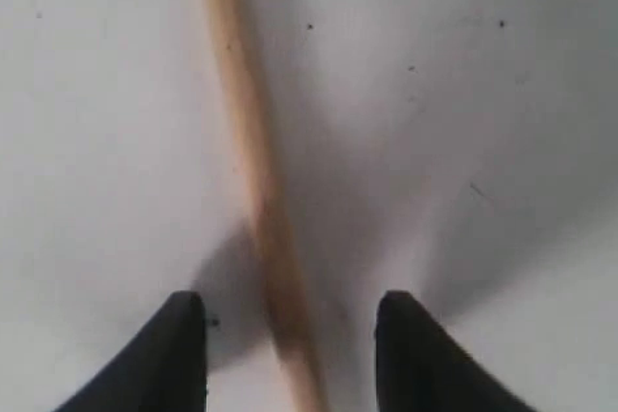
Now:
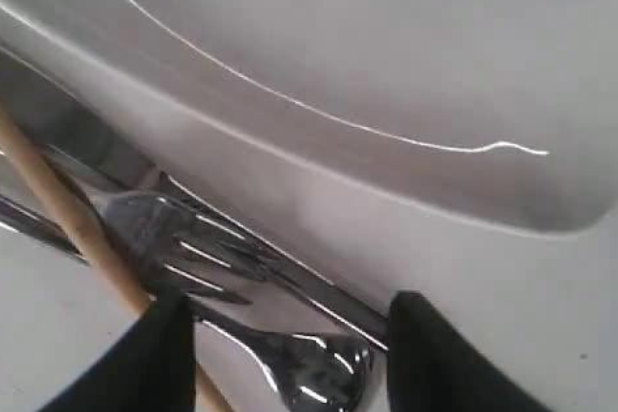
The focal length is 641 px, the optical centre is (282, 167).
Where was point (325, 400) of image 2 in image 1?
out of view
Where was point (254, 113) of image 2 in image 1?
out of view
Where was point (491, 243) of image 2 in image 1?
out of view
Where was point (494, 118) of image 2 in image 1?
out of view
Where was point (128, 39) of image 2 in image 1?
out of view
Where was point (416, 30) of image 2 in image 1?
out of view
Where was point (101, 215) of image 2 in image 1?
out of view
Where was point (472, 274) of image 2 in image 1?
out of view
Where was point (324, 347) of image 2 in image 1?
out of view
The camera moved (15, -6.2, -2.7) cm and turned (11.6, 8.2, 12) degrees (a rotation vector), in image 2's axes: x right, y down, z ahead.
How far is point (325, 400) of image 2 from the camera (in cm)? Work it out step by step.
Same point in image 1: out of view, so can't triangulate
Estimated depth ≈ 19.5 cm
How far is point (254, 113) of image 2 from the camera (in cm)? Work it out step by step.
Same point in image 1: out of view, so can't triangulate
Estimated depth ≈ 19.8 cm
